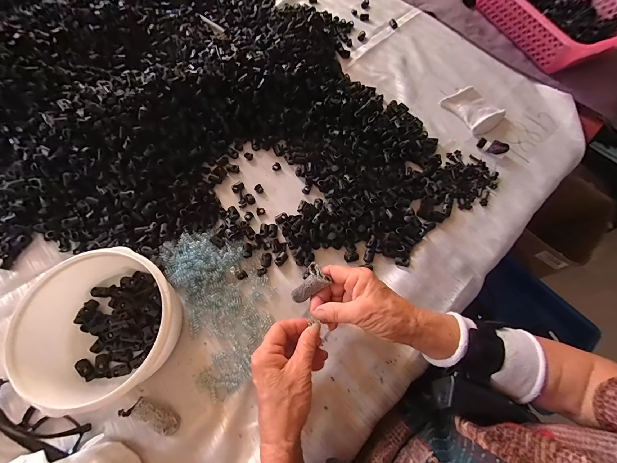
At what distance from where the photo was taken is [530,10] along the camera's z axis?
19.28 inches

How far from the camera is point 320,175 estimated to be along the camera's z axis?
0.451m

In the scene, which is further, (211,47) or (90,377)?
(211,47)

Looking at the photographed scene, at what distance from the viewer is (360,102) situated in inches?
19.09

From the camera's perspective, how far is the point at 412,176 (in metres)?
0.443

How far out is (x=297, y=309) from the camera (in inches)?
15.10

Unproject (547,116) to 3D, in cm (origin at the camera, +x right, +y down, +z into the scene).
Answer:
(40.6, -19.6, 47.6)

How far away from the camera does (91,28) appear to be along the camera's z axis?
0.487m

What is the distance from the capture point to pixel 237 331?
14.45 inches

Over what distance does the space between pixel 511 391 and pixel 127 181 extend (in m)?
0.529

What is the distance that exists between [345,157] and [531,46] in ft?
1.354

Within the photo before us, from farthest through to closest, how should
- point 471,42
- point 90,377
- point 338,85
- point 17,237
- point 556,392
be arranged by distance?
point 471,42, point 338,85, point 17,237, point 90,377, point 556,392

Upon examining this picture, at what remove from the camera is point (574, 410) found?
0.260 meters

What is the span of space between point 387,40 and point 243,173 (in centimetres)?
42.0

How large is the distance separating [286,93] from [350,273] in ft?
1.055

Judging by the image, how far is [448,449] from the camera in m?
0.276

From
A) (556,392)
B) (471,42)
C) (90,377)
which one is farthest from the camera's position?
(471,42)

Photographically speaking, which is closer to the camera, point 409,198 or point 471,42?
point 409,198

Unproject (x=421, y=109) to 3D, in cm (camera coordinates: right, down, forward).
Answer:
(20.5, -22.1, 50.7)

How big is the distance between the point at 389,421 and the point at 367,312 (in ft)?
0.561

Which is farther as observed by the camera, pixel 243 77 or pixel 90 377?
pixel 243 77

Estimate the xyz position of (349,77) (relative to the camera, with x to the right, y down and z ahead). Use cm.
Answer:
(7.8, -29.2, 53.1)

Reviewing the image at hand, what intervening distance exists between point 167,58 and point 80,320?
0.458 m
